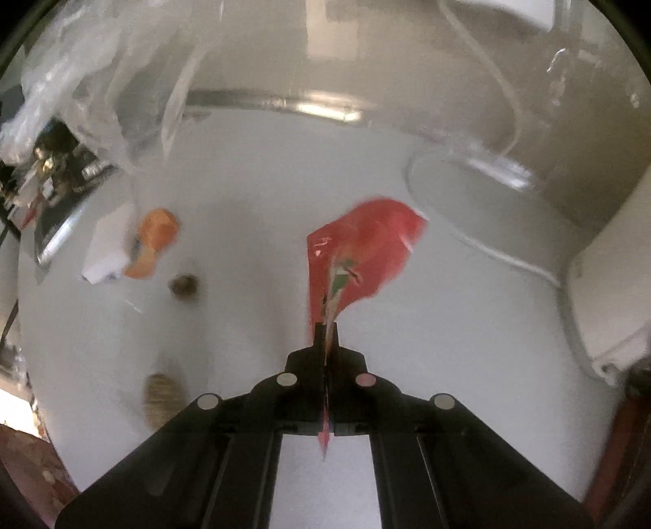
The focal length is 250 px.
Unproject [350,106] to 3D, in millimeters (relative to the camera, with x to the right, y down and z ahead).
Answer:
(38, -240, 314)

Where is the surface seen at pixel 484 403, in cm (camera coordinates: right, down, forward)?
(11.3, 9.5, 13.2)

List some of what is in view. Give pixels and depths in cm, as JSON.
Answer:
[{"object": "orange peel", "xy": [152, 240], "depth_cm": 19.0}, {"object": "red snack wrapper", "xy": [362, 248], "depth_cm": 10.2}]

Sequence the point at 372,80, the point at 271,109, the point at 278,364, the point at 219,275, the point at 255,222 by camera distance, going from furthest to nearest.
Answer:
the point at 271,109, the point at 372,80, the point at 255,222, the point at 219,275, the point at 278,364

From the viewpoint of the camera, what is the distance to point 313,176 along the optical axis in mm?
258

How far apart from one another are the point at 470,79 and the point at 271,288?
0.319m

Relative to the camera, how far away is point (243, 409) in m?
0.064

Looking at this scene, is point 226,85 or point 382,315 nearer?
point 382,315

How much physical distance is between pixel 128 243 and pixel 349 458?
10.92 inches

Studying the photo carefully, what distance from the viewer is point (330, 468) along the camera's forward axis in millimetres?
117

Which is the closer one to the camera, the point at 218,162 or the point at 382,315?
the point at 382,315

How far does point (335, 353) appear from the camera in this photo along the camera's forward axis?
95mm

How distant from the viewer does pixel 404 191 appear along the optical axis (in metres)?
0.243

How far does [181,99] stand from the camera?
18.16 inches

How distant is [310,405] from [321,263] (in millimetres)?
64

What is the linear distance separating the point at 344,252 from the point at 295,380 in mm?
56

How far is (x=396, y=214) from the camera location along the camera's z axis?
4.05 inches

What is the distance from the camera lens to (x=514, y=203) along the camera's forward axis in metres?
0.238
